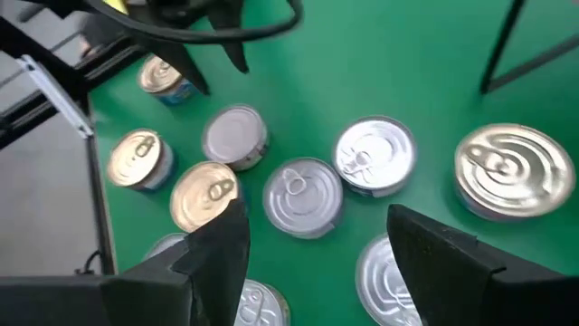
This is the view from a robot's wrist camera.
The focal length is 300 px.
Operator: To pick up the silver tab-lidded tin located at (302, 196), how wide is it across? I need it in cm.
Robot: Width-wise, the silver tab-lidded tin located at (302, 196) comes in at 8.8 cm.
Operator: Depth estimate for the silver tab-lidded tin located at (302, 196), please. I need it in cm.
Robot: The distance between the lens and the silver tab-lidded tin located at (302, 196) is 31.6 cm.
